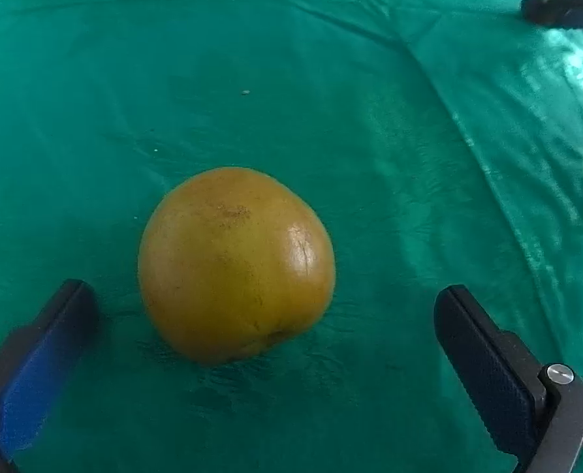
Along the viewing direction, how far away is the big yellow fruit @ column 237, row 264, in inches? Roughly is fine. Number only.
3
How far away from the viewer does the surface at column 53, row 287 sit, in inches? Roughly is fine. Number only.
4
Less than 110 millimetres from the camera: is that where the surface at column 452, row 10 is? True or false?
False
